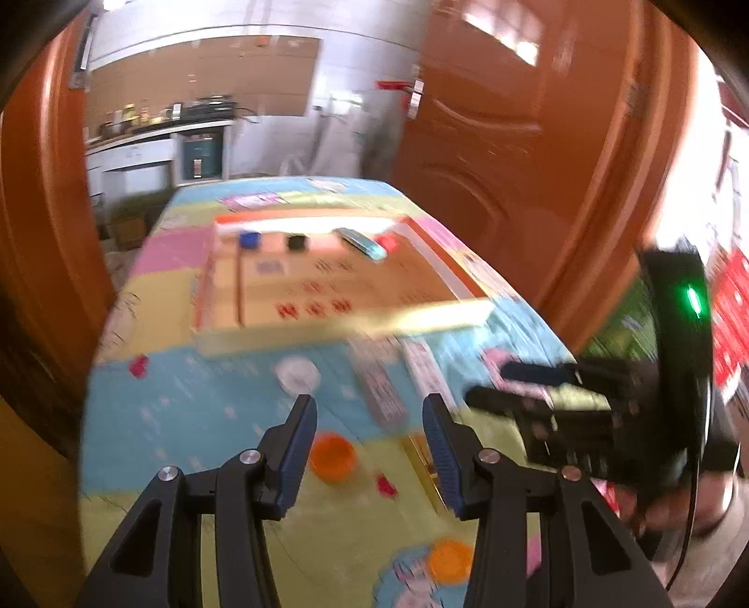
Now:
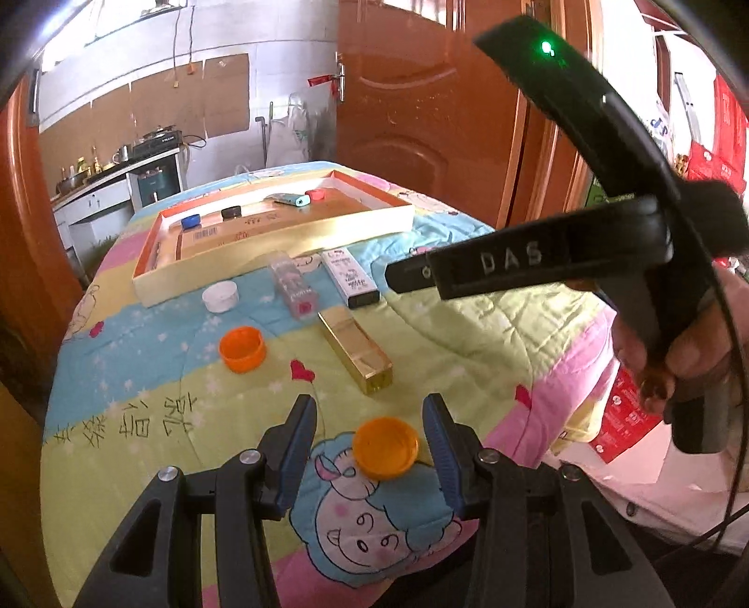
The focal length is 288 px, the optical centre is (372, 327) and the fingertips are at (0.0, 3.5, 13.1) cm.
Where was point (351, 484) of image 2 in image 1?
[421, 585]
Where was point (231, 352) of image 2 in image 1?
[320, 461]
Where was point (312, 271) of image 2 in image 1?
[393, 367]
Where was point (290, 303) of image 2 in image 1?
[376, 409]
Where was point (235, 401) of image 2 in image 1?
[324, 510]
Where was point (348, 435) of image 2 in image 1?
[422, 547]
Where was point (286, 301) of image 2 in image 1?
[370, 403]
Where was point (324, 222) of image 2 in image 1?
[410, 310]
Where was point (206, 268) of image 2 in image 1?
[283, 338]
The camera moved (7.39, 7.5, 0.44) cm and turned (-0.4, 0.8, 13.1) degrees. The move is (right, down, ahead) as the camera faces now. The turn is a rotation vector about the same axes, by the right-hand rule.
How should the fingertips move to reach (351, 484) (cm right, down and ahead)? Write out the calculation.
In image 1: (421, 585)
Lens distortion: too large to triangulate
Depth by eye ≈ 12.0 cm
Right of the camera ≈ -1.0 cm
Down from the camera ≈ 7.3 cm
Offset = (right, down, depth) − fingertips = (-1.0, 7.3, 12.0) − (0.0, 3.5, 13.1) = (-1.0, 3.8, -1.1) cm
Would the fingertips close on that exact spot? no
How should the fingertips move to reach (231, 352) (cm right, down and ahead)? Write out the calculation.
In image 1: (320, 461)
Lens distortion: too large to triangulate
Depth by eye ≈ 16.6 cm
Right of the camera ≈ -8.9 cm
Down from the camera ≈ 1.6 cm
Offset = (right, down, depth) − fingertips = (-8.9, 1.6, 16.6) − (0.0, 3.5, 13.1) = (-8.9, -1.9, 3.5) cm
Would the fingertips close on that exact spot? no
